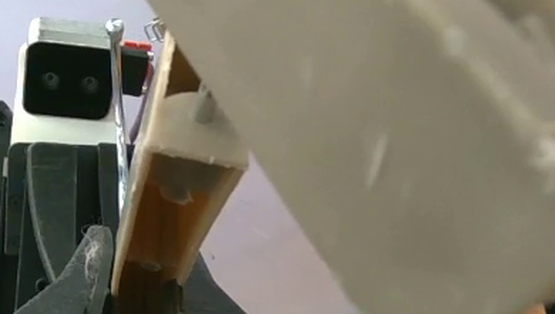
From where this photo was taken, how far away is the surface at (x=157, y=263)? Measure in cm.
Around 10.9 centimetres.
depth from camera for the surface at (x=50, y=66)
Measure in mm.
Around 262 millimetres.
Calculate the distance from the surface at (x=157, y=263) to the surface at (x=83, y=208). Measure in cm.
Around 15.7 centimetres.
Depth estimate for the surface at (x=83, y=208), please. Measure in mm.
Around 253 millimetres.
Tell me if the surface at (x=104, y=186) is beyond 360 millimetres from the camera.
No.
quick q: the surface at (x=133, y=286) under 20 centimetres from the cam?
Yes.
